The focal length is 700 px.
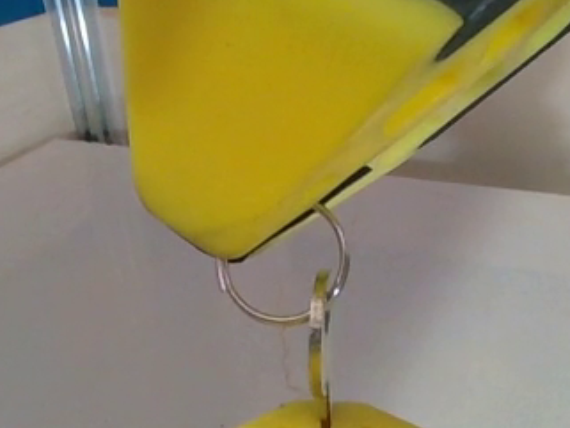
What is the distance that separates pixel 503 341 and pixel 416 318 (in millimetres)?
53

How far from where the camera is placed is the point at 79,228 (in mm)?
569

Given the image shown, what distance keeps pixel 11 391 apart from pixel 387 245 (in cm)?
25.7

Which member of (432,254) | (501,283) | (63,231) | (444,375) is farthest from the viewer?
(63,231)

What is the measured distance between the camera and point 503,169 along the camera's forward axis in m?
0.631

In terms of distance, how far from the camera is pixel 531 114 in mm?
601

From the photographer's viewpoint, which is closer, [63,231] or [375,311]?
[375,311]

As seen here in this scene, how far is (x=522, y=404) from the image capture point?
13.61 inches

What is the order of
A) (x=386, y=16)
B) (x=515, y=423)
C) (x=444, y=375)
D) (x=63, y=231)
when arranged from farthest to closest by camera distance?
(x=63, y=231) > (x=444, y=375) > (x=515, y=423) > (x=386, y=16)

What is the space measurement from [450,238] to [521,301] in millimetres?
88

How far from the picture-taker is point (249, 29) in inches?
2.48

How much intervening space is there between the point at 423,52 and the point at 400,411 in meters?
0.317

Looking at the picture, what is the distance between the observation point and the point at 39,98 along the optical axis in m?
0.767

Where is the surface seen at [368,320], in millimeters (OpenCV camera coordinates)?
(50, 63, 421)

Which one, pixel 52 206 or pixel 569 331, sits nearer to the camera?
pixel 569 331

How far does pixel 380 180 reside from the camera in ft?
1.955

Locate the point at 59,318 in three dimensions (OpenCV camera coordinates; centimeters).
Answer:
(-14.3, 6.6, 45.5)

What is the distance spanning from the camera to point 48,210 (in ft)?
1.990

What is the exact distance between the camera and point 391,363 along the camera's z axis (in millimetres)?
383

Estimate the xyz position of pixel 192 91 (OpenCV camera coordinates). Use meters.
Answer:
(-0.009, -0.012, 0.070)

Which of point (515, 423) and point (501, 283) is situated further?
point (501, 283)
